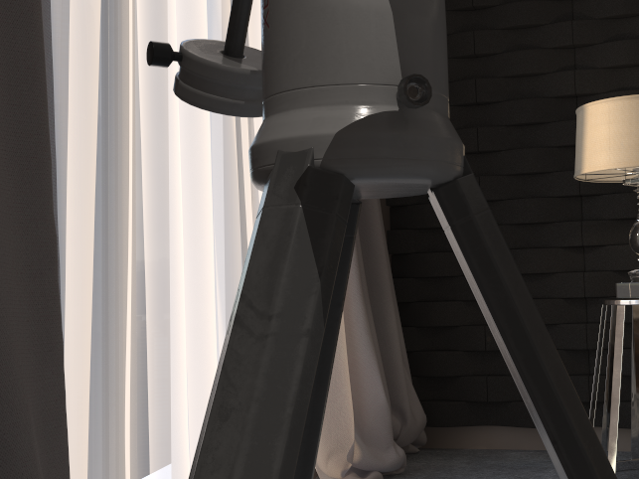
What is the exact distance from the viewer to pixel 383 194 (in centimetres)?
43

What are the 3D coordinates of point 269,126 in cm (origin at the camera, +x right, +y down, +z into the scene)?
(-2, -5, 40)

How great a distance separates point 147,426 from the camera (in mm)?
1739

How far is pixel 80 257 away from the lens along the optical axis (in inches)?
57.1

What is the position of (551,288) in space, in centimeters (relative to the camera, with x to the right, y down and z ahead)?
(90, 20, 335)

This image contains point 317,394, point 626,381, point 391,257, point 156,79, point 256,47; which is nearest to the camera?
point 317,394

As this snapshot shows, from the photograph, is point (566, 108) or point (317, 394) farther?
point (566, 108)

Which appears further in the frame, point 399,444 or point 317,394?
point 399,444

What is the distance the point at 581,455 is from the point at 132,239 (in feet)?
4.65

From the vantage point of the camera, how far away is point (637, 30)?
10.7 ft

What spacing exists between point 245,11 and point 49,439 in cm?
65

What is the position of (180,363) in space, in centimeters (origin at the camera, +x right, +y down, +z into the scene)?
(-26, 24, 176)

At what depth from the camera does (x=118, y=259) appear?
1.62 metres

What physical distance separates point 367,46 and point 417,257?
320 centimetres

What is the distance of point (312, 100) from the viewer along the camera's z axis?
15.1 inches

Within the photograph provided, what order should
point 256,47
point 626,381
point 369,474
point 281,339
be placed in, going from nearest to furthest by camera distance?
point 281,339
point 256,47
point 369,474
point 626,381

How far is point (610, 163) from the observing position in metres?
2.61

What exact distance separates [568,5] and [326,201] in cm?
330

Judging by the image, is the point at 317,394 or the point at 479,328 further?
the point at 479,328

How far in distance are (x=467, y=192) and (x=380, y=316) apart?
9.59ft

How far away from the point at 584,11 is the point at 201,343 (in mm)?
2231

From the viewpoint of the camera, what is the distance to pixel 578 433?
0.39m

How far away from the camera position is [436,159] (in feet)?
1.25
